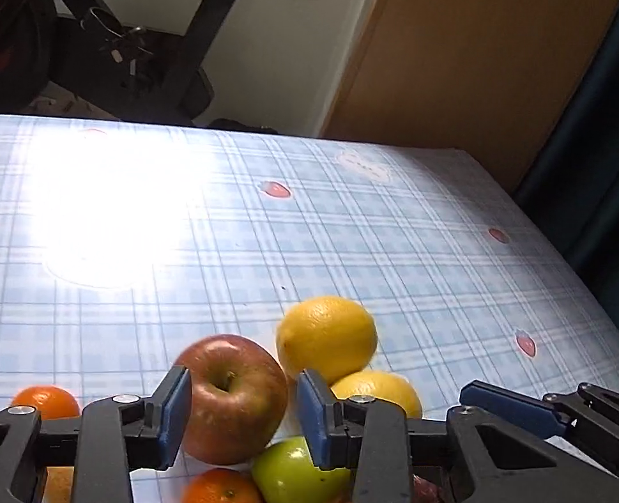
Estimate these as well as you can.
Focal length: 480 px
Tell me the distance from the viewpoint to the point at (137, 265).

around 29.9 centimeters

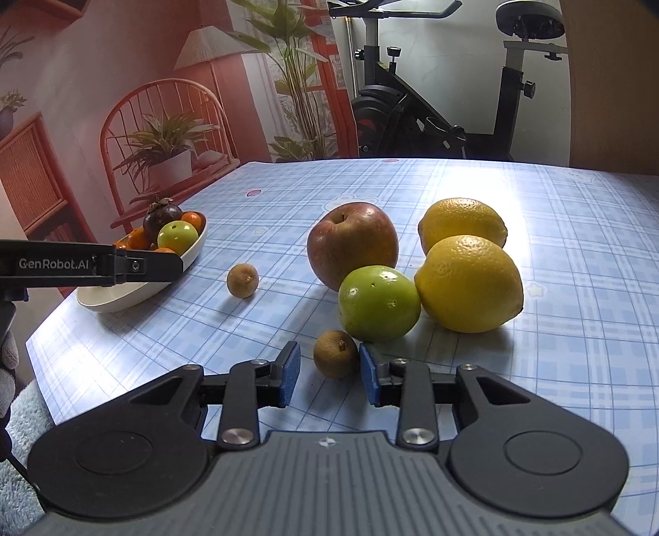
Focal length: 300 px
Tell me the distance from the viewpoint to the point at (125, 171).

around 72.1 centimeters

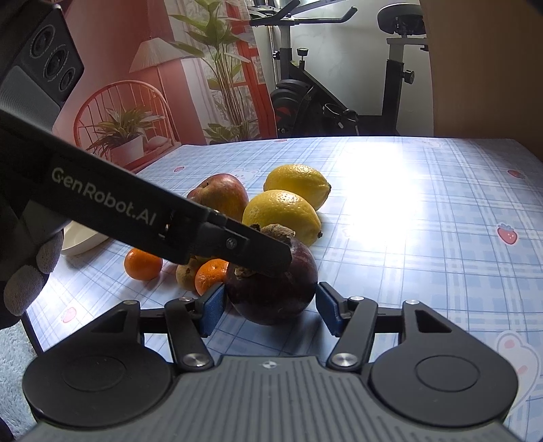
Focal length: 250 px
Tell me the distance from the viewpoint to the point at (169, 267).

around 24.3 centimeters

